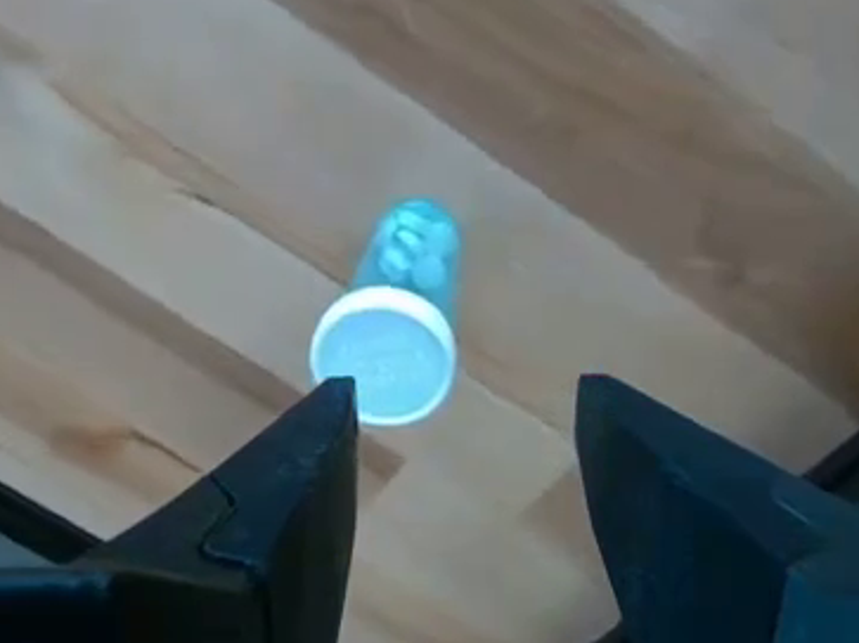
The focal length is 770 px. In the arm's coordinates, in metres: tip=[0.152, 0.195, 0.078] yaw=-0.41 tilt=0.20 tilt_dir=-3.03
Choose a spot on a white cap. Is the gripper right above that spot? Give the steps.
White cap: at (382, 341)
Where the gripper would land: (514, 195)
Offset right in the picture ≈ -0.020 m
Offset up in the picture ≈ -0.007 m
Picture right, in the arm's axes = (cos(yaw), sin(yaw)) = (cos(-0.41), sin(-0.41)) = (0.917, -0.399)
Picture up, in the arm's axes = (-sin(yaw), cos(yaw)) = (0.399, 0.917)
Move = offset right × picture right + offset up × picture up = -0.020 × (0.917, -0.399) + (-0.007) × (0.399, 0.917) = (-0.021, 0.002) m
New position = tip + move = (0.152, 0.195) + (-0.021, 0.002) = (0.131, 0.197) m
Distance to move = √((-0.021)² + 0.002²) = 0.021 m
Lined up (within 0.02 m)? 0.021 ≥ 0.02, so no
